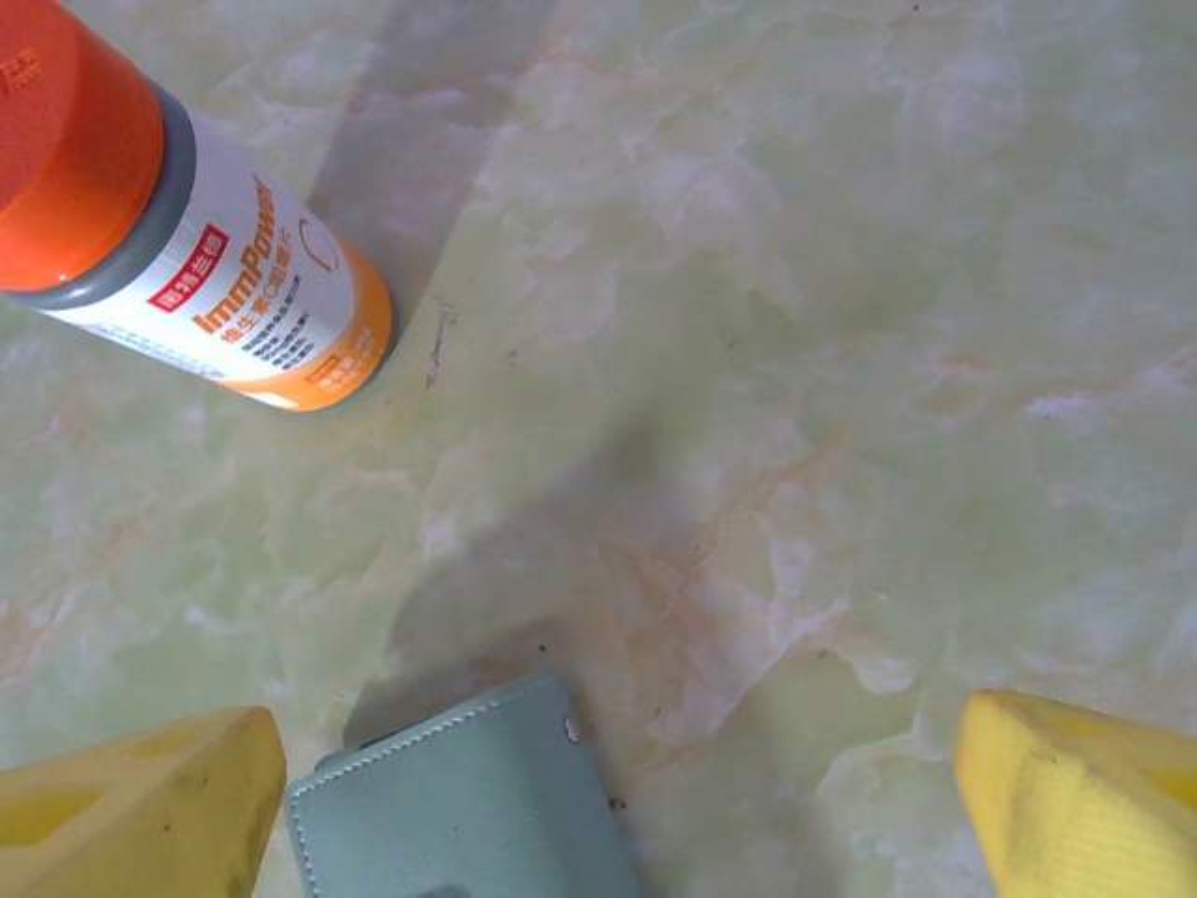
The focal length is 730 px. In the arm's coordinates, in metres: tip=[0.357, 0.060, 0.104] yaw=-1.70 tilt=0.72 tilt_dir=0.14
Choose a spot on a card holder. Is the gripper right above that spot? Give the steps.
Card holder: at (468, 803)
Where the gripper would land: (704, 687)
Error right in the image: about -0.052 m
Error up in the image: about -0.023 m
Image right, in the arm's axes = (cos(yaw), sin(yaw)) = (cos(-1.70), sin(-1.70)) = (-0.129, -0.992)
Image up, in the arm's axes = (-sin(yaw), cos(yaw)) = (0.992, -0.129)
Move = error right * image right + error up * image up = -0.052 * (-0.129, -0.992) + (-0.023) * (0.992, -0.129) = (-0.016, 0.055) m
New position = tip + move = (0.357, 0.060) + (-0.016, 0.055) = (0.341, 0.115) m
Distance to move = sqrt((-0.016)^2 + 0.055^2) = 0.057 m
Lined up (within 0.02 m)? 0.057 >= 0.02, so no
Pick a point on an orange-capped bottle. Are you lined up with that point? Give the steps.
Orange-capped bottle: at (169, 244)
Where the gripper would land: (704, 687)
Error right in the image: about -0.088 m
Error up in the image: about 0.088 m
Image right, in the arm's axes = (cos(yaw), sin(yaw)) = (cos(-1.70), sin(-1.70)) = (-0.129, -0.992)
Image up, in the arm's axes = (-sin(yaw), cos(yaw)) = (0.992, -0.129)
Move = error right * image right + error up * image up = -0.088 * (-0.129, -0.992) + 0.088 * (0.992, -0.129) = (0.099, 0.076) m
New position = tip + move = (0.357, 0.060) + (0.099, 0.076) = (0.456, 0.136) m
Distance to move = sqrt(0.099^2 + 0.076^2) = 0.125 m
Lined up (within 0.02 m)? 0.125 >= 0.02, so no
